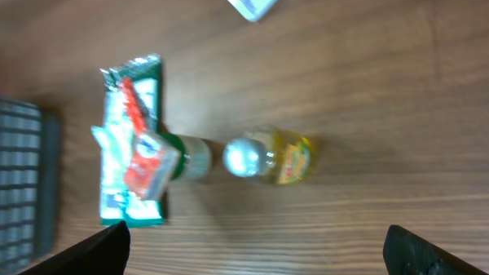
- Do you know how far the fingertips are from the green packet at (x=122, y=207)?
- 442 mm
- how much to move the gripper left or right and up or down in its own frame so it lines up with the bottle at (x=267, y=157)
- right by 9 mm / down by 31 mm
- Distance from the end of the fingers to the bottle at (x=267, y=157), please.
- 125 mm
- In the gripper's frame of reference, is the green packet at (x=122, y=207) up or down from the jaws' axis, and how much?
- down by 226 mm
